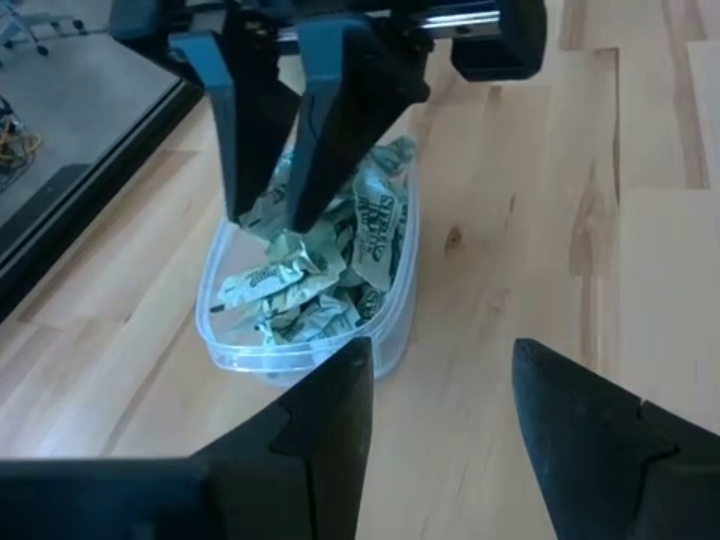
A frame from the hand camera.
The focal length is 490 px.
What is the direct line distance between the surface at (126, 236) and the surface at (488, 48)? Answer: 27.5 cm
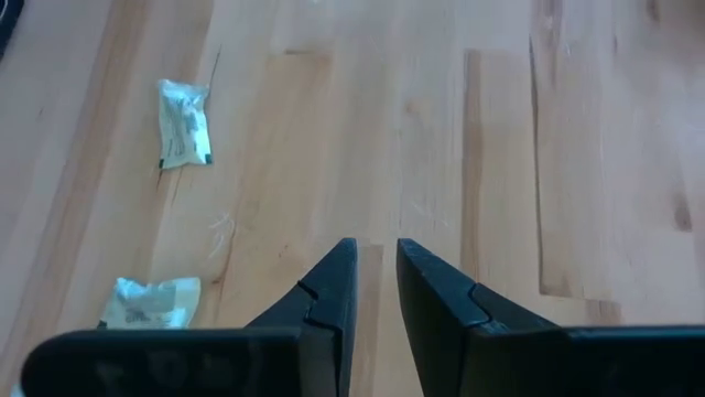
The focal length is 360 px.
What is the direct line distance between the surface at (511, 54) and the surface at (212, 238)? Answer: 22.3 cm
